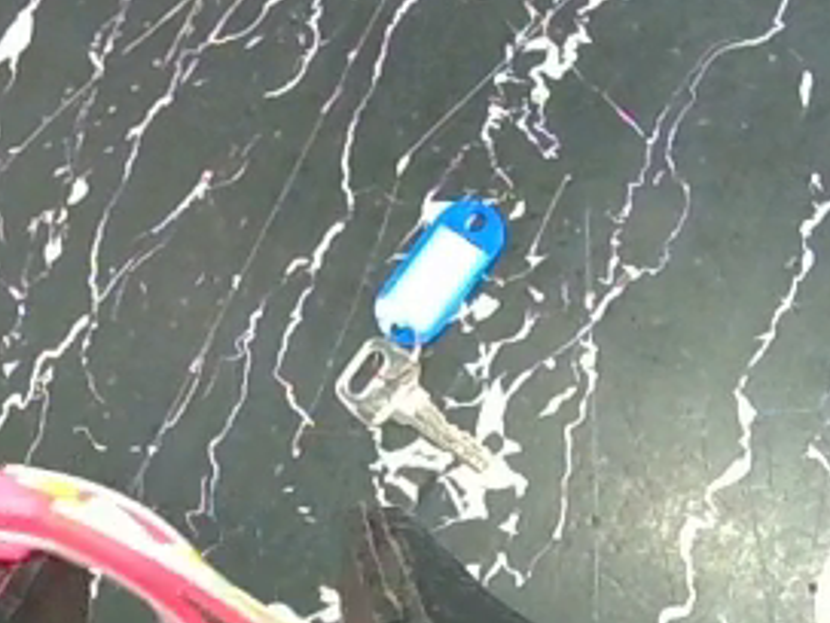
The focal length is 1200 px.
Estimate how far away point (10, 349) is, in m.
0.403
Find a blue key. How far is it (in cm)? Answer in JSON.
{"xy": [462, 242], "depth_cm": 35.4}
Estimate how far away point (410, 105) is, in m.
0.374
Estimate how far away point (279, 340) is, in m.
0.371
